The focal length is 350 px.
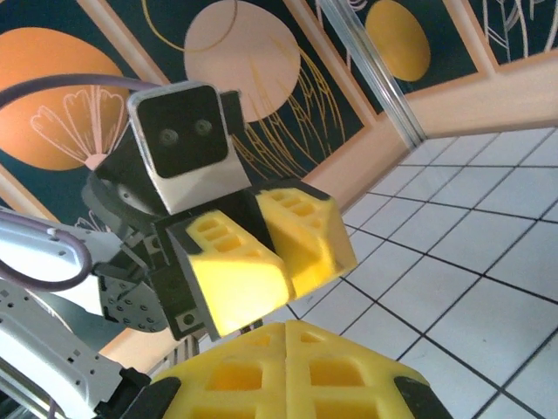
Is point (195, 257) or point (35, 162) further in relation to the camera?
point (35, 162)

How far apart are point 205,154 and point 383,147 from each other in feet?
2.464

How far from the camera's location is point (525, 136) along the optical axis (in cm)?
56.7

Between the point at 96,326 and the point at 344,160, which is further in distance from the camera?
the point at 344,160

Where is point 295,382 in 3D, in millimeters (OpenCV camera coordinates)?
(3, 30, 61)

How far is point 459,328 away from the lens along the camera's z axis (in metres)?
0.365

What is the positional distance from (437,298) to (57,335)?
45.9 cm

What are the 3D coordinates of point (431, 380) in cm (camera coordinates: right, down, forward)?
(15.2, 16.6, 33.9)

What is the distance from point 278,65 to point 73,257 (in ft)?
2.035

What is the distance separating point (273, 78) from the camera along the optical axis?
30.23 inches

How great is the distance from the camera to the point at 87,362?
420mm

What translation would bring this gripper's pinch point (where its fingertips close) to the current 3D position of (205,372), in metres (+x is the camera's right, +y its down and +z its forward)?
(-0.016, -0.004, -0.027)

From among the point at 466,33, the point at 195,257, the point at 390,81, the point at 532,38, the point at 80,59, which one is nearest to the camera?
the point at 195,257

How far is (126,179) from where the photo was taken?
0.237 m

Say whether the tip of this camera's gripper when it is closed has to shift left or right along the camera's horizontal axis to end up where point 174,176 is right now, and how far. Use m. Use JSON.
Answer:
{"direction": "left", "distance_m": 0.057}

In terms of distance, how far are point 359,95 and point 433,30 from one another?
0.224 metres

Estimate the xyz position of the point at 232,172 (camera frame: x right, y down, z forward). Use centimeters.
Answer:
(-2.6, -2.3, 19.6)

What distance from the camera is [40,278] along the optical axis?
305 mm

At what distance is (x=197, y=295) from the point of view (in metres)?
0.139

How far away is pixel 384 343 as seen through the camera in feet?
1.359

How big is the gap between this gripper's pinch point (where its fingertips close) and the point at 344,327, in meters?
0.417

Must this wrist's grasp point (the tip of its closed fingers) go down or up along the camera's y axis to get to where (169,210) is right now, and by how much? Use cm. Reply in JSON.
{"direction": "up", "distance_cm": 3.6}

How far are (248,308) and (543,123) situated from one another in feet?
2.158

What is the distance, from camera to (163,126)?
0.171 metres

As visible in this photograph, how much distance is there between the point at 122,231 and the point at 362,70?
731mm

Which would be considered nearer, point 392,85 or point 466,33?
point 466,33

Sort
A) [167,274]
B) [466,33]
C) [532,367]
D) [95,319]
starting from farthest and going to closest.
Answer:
1. [95,319]
2. [466,33]
3. [532,367]
4. [167,274]
